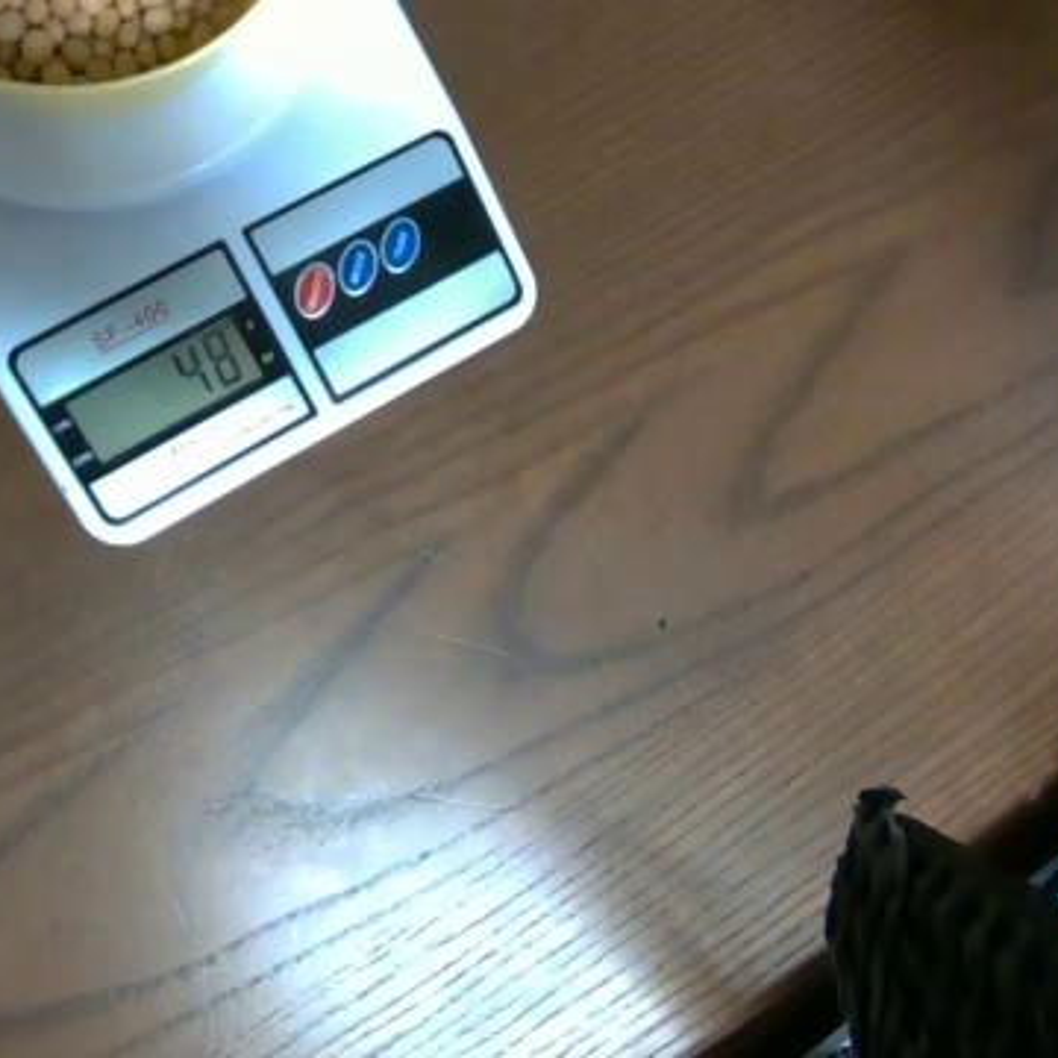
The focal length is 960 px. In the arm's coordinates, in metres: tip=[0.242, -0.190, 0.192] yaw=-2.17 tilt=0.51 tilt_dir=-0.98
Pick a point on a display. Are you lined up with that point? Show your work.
Display: pixel (204, 368)
Spot straight below the gripper: (261, 649)
Offset right in the picture ≈ -0.018 m
Offset up in the picture ≈ 0.082 m
Picture right, in the arm's axes = (cos(yaw), sin(yaw)) = (cos(-2.17), sin(-2.17)) = (-0.564, -0.826)
Picture up, in the arm's axes = (-sin(yaw), cos(yaw)) = (0.826, -0.564)
Move = offset right × picture right + offset up × picture up = -0.018 × (-0.564, -0.826) + 0.082 × (0.826, -0.564) = (0.078, -0.031) m
Target = tip + move = (0.242, -0.190) + (0.078, -0.031) = (0.320, -0.221) m
Length of the move = √(0.078² + (-0.031)²) = 0.084 m
Lined up (within 0.02 m)? 0.084 ≥ 0.02, so no
